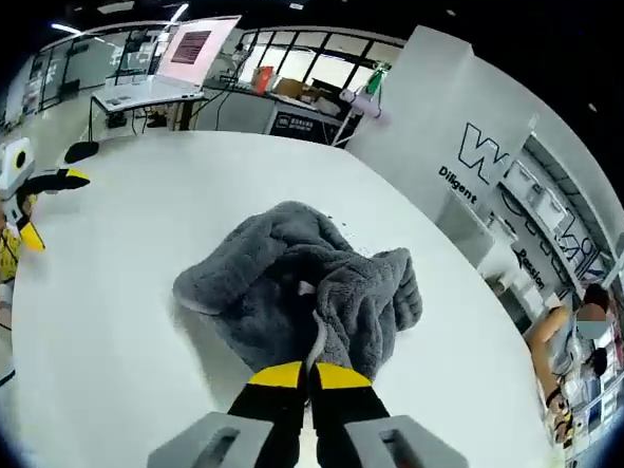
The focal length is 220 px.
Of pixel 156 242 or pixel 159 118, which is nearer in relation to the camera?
pixel 156 242

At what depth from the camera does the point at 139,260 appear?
8.44 inches

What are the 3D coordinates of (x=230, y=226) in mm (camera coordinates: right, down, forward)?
(-125, -13, 328)

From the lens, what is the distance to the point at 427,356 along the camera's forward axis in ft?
0.95

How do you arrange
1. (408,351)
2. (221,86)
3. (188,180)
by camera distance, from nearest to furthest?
(408,351) → (188,180) → (221,86)

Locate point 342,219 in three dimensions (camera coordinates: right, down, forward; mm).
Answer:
(68, -33, 494)

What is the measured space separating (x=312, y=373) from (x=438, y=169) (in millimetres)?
2614

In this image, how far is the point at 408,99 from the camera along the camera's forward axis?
204.2cm

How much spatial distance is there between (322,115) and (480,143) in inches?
69.46

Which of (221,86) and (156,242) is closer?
(156,242)

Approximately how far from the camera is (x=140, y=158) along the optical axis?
0.36 meters

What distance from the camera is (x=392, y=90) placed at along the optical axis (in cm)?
209.2

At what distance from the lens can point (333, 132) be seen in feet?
8.05

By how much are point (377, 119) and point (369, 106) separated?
1.473 ft

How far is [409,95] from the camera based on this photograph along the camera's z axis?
201.4 cm

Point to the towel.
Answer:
(306,296)

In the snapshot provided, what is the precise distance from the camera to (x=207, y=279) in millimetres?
176

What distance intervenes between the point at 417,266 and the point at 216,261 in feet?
1.51

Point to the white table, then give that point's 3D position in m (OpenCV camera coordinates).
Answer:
(129, 301), at (-0.199, 0.067, 0.173)
